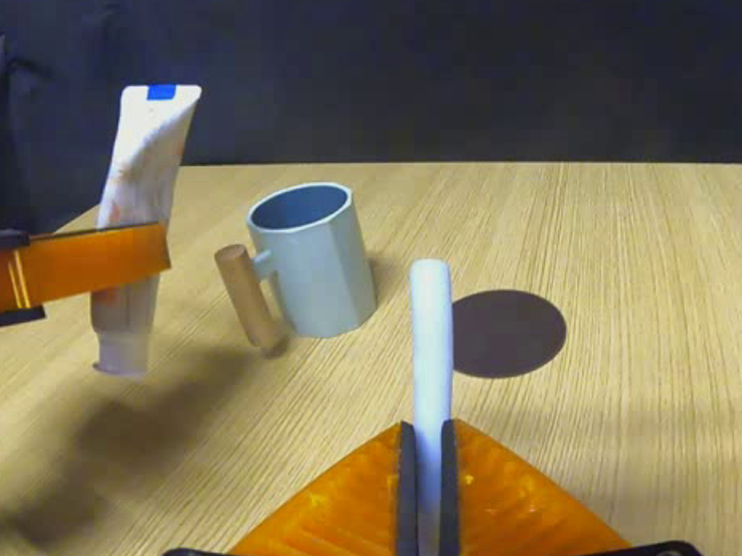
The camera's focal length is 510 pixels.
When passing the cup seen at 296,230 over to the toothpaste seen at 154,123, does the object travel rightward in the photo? no
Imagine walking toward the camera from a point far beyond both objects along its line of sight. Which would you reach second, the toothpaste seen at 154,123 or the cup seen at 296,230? the toothpaste
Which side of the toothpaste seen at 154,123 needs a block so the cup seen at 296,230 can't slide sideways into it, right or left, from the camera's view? right
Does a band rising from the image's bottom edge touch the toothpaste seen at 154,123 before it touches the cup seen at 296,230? no
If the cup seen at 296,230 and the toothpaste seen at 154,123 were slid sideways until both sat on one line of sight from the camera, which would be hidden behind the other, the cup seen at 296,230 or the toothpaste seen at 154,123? the cup
